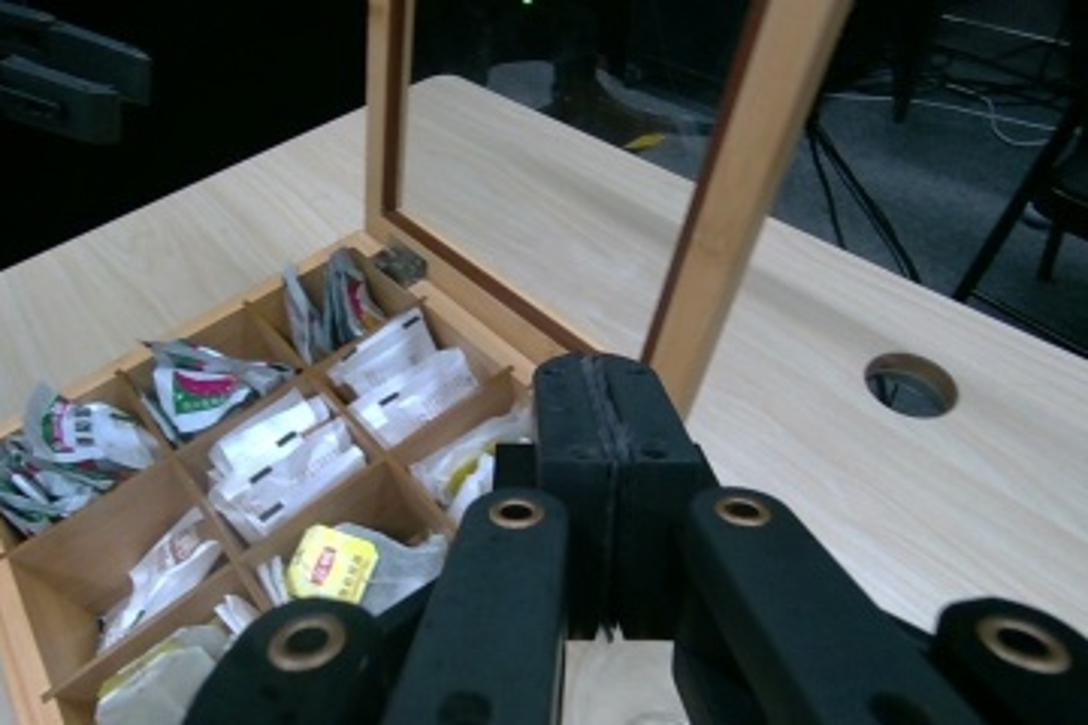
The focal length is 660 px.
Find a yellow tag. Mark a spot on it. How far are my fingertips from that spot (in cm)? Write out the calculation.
Where the fingertips would meet: pixel (582, 400), depth ~ 11.2 cm
Yellow tag: pixel (333, 560), depth ~ 26.0 cm
Forward = object depth - fingertip depth = 26.0 - 11.2 = 14.8 cm
Right of the fingertips ~ -8.7 cm
Down from the fingertips ~ 7.2 cm
Total distance = sqrt(forward**2 + right**2 + down**2) = sqrt(14.8**2 + (-8.7)**2 + 7.2**2) = 18.6 cm
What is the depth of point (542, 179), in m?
0.285
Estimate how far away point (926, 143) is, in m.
1.657
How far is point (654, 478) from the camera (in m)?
0.079
